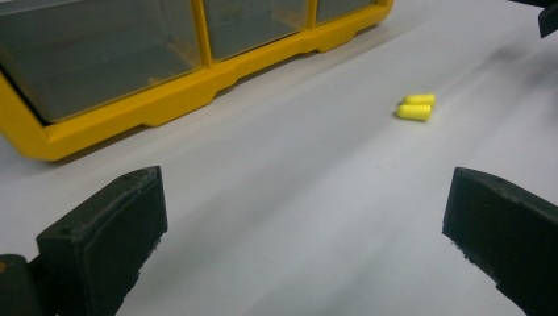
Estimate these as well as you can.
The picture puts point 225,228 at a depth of 16.5 cm.
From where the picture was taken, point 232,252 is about 15.5 cm away.
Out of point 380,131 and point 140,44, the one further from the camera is point 380,131.
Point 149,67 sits 20.4 cm from the camera.
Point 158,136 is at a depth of 21.7 cm.
